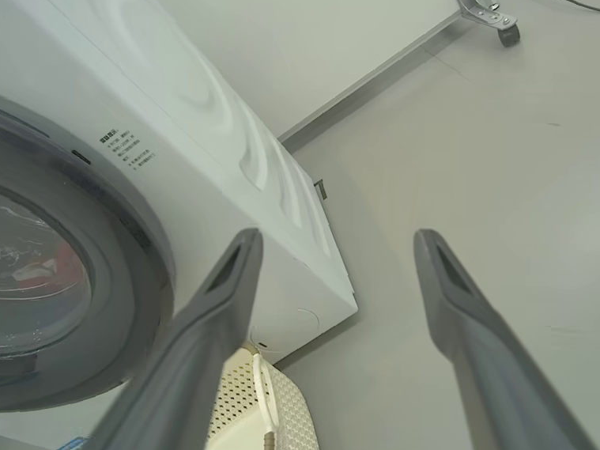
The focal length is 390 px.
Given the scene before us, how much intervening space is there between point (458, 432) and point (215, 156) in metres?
0.42

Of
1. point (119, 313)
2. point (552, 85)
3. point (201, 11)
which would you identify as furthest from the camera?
point (201, 11)

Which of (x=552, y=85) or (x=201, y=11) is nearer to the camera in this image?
(x=552, y=85)

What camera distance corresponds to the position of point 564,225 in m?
0.52

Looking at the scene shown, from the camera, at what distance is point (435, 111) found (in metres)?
0.84

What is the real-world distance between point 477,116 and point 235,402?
0.68 meters

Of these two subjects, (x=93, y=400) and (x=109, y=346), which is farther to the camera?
(x=93, y=400)

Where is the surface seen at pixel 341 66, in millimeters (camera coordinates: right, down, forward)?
(104, -395, 949)

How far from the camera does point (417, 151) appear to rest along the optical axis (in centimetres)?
79.3

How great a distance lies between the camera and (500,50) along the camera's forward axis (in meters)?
0.84

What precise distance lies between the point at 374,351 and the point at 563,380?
0.24m

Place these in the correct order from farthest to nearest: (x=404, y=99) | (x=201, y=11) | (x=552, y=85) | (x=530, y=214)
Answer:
1. (x=404, y=99)
2. (x=201, y=11)
3. (x=552, y=85)
4. (x=530, y=214)

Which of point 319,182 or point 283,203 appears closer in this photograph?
point 283,203

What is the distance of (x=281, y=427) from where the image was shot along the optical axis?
0.46 meters

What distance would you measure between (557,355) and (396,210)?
14.20 inches

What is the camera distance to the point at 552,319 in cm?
45.7

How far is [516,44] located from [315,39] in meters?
0.45

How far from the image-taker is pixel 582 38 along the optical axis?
2.331 feet

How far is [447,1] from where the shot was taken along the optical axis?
88.5cm

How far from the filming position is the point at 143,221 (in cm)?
39.0

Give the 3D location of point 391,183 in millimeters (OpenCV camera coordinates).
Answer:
(185, -86, 779)

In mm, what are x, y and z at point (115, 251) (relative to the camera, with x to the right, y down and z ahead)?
(-186, 26, 405)

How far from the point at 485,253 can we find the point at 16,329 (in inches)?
25.51
